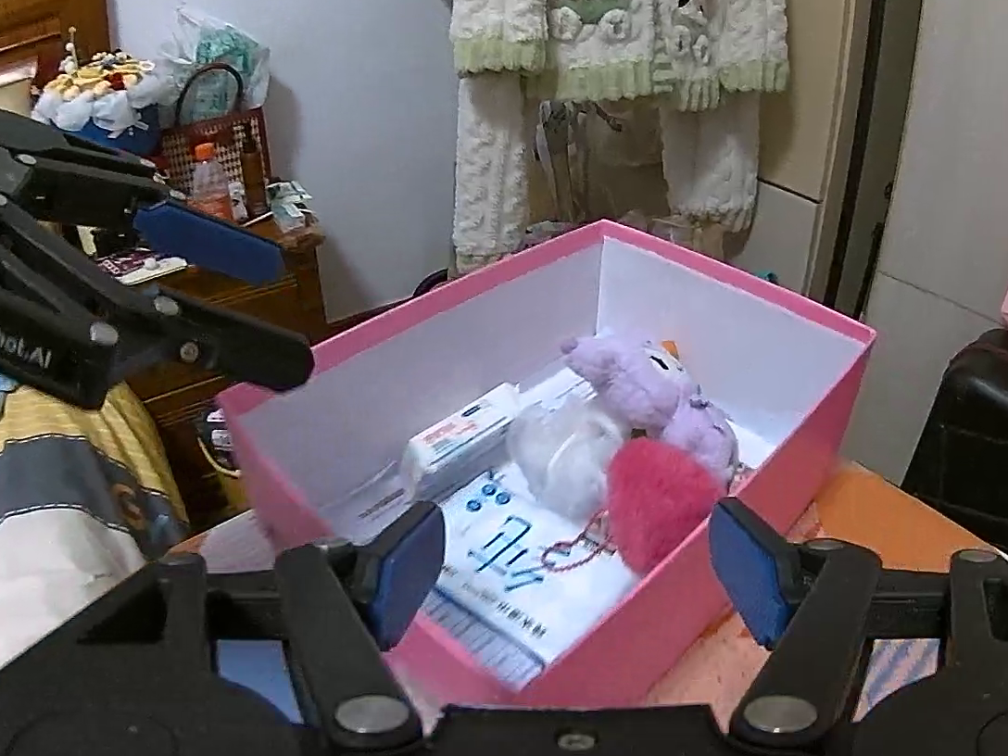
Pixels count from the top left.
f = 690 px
Q: Hit the pink fluffy ball from its left side, as seen in the image: would it move toward the picture's middle?
A: No.
Q: If you read the photo like a line of Hebrew text, does the pink fluffy ball come before or after the middle?
A: Before.
